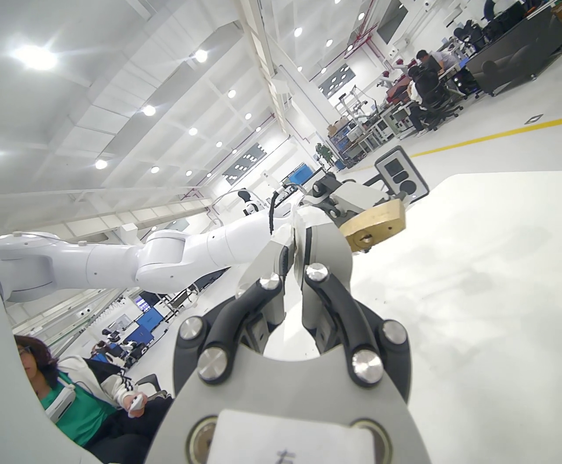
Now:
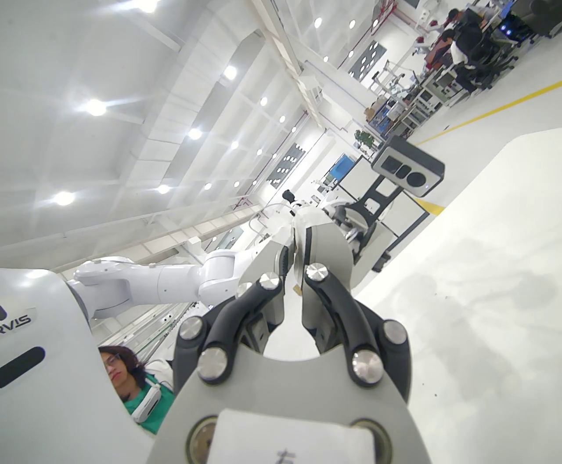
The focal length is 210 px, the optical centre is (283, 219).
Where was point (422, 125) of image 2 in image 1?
[375, 150]
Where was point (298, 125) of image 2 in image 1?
[263, 126]
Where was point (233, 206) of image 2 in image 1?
[181, 196]
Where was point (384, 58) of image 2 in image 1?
[352, 83]
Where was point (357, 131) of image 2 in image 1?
[318, 144]
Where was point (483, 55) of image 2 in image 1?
[435, 100]
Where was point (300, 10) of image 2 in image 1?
[283, 15]
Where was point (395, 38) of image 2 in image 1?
[364, 66]
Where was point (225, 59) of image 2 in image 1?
[197, 40]
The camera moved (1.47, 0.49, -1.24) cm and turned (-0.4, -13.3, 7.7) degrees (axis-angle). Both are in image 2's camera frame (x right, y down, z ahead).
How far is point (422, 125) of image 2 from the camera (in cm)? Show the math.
Same point in image 1: (375, 150)
Lens distortion: small
Without the rotation = (375, 150) rotated by (0.4, 13.3, -7.7) degrees = (429, 122)
Shift in x = 429 − 422 = 7 px, too small to triangulate
Estimated depth ≈ 540.6 cm
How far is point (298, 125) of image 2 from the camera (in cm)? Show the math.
Same point in image 1: (263, 126)
Lens distortion: small
Without the rotation = (263, 126) rotated by (0.4, 13.3, -7.7) degrees = (299, 125)
Shift in x = 299 − 298 = 1 px, too small to triangulate
Estimated depth ≈ 618.3 cm
